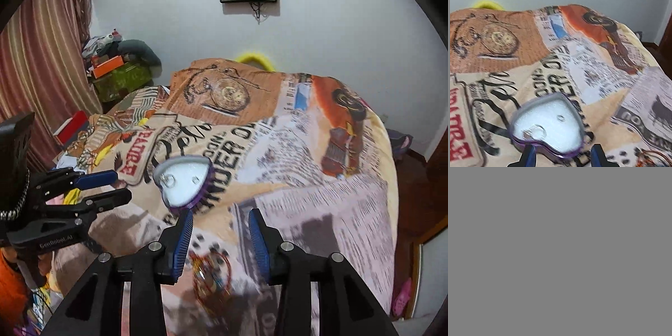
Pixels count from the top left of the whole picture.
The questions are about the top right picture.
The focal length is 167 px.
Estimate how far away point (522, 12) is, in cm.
65.5
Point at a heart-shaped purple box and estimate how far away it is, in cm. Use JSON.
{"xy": [548, 126], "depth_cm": 22.7}
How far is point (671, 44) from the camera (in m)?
1.68
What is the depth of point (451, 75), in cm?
36.0
